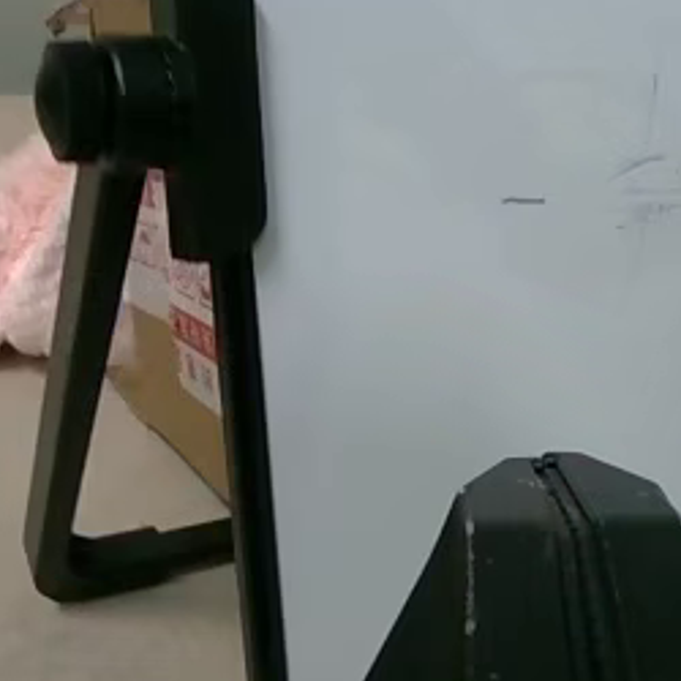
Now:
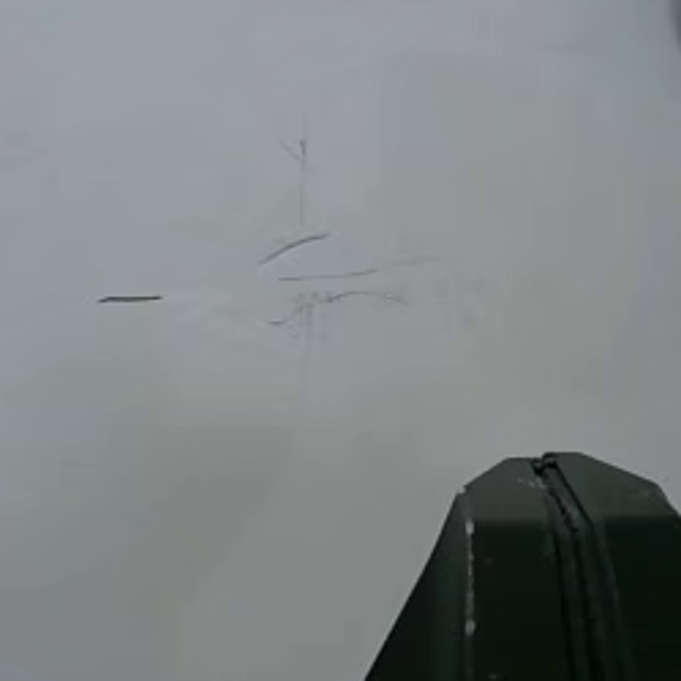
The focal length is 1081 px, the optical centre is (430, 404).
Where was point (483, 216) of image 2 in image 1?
out of view
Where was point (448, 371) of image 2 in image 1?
out of view
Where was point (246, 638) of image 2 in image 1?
hidden
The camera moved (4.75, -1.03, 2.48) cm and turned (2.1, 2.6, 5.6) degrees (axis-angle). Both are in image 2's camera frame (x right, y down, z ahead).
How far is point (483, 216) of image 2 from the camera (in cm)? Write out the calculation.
In image 1: out of view, so can't triangulate
Depth by eye ≈ 15.4 cm
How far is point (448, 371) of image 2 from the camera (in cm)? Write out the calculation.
In image 1: out of view, so can't triangulate
Depth by eye ≈ 15.2 cm
